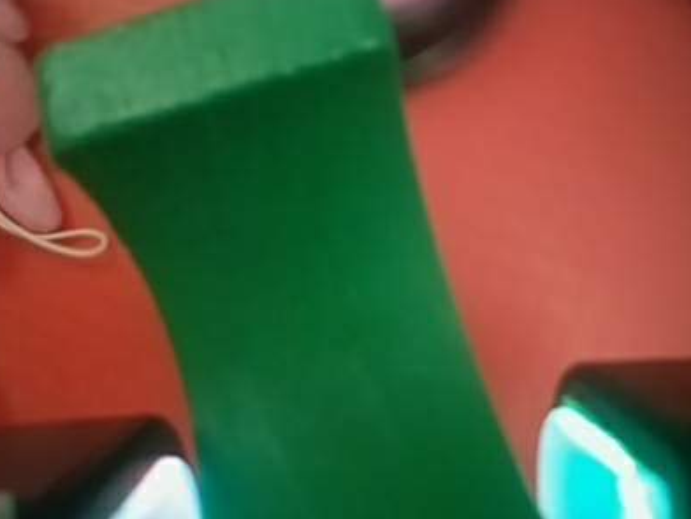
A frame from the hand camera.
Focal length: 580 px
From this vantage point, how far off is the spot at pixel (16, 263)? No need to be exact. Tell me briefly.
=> Maybe 166 mm.
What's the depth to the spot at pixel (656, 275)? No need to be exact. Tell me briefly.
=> Somewhere near 147 mm.
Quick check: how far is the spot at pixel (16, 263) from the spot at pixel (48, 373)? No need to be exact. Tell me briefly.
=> Close to 33 mm.
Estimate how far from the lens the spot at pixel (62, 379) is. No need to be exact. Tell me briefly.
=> 162 mm.
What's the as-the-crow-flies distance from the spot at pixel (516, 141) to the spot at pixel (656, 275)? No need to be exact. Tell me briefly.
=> Straight line: 51 mm.
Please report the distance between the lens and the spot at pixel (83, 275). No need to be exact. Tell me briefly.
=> Estimated at 163 mm.
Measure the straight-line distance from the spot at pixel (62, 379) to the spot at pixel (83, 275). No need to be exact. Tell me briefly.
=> It comes to 29 mm.
